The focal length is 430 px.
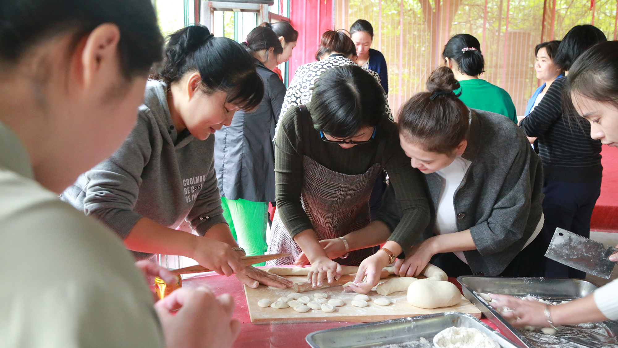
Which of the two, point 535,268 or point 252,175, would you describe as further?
point 252,175

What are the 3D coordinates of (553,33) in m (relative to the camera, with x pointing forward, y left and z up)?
(6.67, -3.82, 2.19)

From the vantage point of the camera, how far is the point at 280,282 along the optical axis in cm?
152

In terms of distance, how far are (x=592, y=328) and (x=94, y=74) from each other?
1472 mm

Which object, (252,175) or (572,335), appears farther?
(252,175)

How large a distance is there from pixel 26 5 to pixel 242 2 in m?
3.24

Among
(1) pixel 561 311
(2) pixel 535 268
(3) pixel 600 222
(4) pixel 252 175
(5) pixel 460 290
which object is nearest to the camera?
(1) pixel 561 311

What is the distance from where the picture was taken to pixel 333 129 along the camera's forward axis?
1.52 meters

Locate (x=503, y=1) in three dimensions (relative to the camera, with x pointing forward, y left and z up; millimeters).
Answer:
(6492, -2949, 2613)

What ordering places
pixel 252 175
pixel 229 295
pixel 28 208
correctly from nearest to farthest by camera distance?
1. pixel 28 208
2. pixel 229 295
3. pixel 252 175

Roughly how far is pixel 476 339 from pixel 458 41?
6.83 ft

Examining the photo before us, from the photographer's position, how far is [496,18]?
21.4 ft

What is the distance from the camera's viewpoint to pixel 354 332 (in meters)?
1.16

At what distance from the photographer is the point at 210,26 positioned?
335cm

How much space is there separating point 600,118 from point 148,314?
154 centimetres

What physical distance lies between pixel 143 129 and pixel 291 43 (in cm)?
278

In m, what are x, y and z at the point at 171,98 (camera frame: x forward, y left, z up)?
(1.41, 0.45, 0.25)

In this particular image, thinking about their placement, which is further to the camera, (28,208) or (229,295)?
(229,295)

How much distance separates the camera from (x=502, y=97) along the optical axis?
8.84 ft

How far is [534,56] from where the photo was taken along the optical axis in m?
6.62

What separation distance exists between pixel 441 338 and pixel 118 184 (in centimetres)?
99

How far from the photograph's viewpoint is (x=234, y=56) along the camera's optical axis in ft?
4.34

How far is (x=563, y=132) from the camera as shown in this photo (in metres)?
2.34
